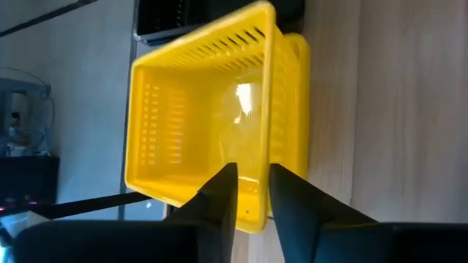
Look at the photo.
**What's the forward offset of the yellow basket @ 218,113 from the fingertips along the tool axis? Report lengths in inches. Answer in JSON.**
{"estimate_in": 6.9}

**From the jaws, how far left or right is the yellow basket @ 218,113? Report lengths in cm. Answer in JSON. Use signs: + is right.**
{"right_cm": -3.2}

